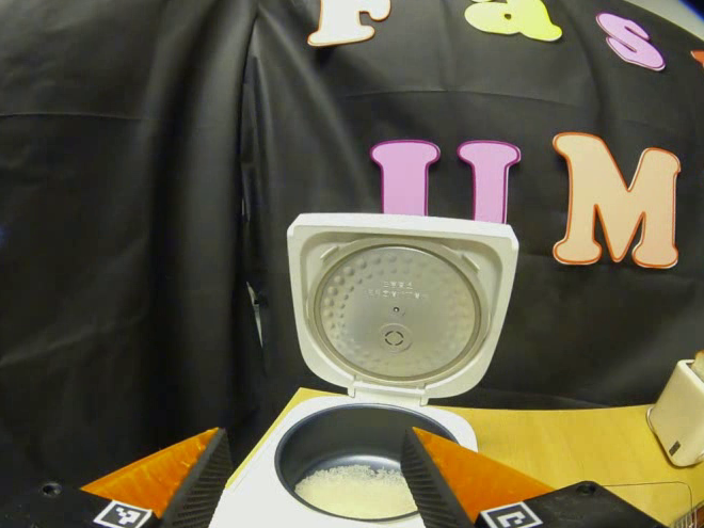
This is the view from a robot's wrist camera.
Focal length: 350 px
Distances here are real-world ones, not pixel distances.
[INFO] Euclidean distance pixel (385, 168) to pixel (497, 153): 0.23 m
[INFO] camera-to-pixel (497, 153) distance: 0.60 m
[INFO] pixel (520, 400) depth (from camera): 0.66 m
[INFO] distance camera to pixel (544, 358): 0.64 m
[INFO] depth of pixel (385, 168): 0.69 m
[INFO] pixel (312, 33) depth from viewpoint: 0.67 m
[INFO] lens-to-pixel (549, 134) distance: 0.55 m
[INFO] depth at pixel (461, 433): 0.31 m
